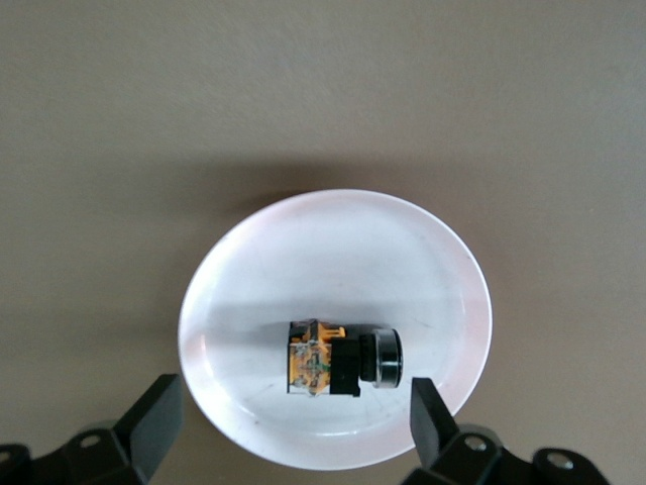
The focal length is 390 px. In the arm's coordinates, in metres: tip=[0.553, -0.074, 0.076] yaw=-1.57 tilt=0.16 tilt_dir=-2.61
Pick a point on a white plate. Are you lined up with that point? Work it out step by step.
White plate: pixel (337, 257)
Going straight down, the gripper lands at: (296, 324)
Gap right in the image ≈ 0.025 m
Gap up in the image ≈ 0.035 m
Image right, in the arm's axes = (cos(yaw), sin(yaw)) = (cos(-1.57), sin(-1.57)) = (0.001, -1.000)
Image up, in the arm's axes = (-sin(yaw), cos(yaw)) = (1.000, 0.001)
Move = gap right × image right + gap up × image up = 0.025 × (0.001, -1.000) + 0.035 × (1.000, 0.001) = (0.035, -0.025) m
Target = tip + move = (0.553, -0.074) + (0.035, -0.025) = (0.588, -0.099) m
Distance to move = √(0.035² + (-0.025)²) = 0.043 m
Lined up (within 0.02 m)? 0.043 ≥ 0.02, so no
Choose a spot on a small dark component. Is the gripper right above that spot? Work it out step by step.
Small dark component: pixel (330, 356)
Going straight down, the gripper lands at: (296, 324)
Gap right in the image ≈ 0.018 m
Gap up in the image ≈ -0.012 m
Image right, in the arm's axes = (cos(yaw), sin(yaw)) = (cos(-1.57), sin(-1.57)) = (0.001, -1.000)
Image up, in the arm's axes = (-sin(yaw), cos(yaw)) = (1.000, 0.001)
Move = gap right × image right + gap up × image up = 0.018 × (0.001, -1.000) + (-0.012) × (1.000, 0.001) = (-0.012, -0.018) m
Target = tip + move = (0.553, -0.074) + (-0.012, -0.018) = (0.541, -0.092) m
Distance to move = √((-0.012)² + (-0.018)²) = 0.022 m
Lined up (within 0.02 m)? 0.022 ≥ 0.02, so no
